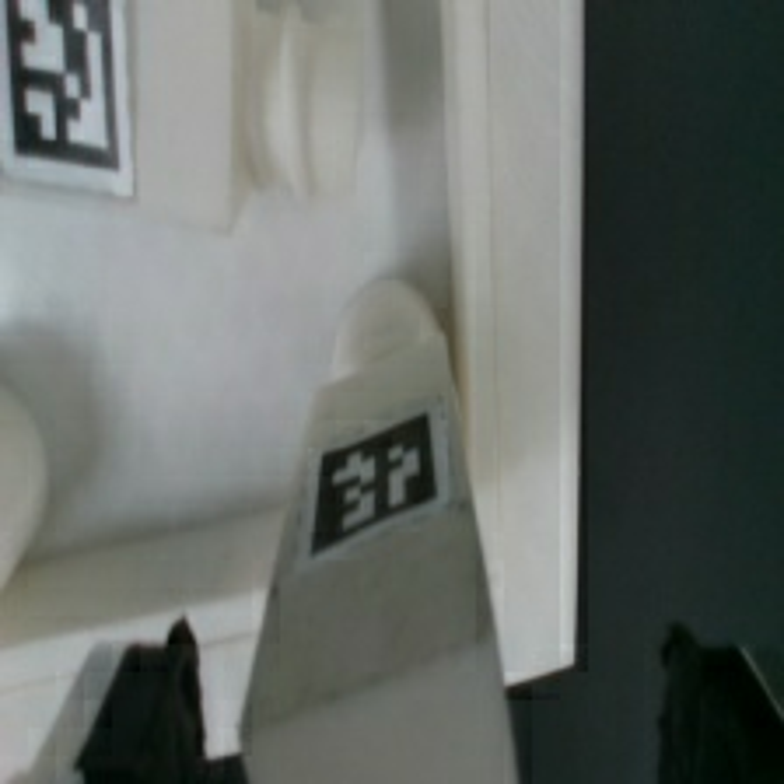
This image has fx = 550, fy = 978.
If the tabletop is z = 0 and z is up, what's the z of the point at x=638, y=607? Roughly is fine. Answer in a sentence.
It's 0 cm up.

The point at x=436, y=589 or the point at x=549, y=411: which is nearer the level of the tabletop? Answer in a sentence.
The point at x=549, y=411 is lower.

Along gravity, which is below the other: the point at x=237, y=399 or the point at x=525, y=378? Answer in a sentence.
The point at x=237, y=399 is lower.

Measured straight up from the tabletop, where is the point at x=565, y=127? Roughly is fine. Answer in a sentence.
Its height is 3 cm.

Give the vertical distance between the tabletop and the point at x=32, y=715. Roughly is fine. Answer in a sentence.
It's 2 cm up.

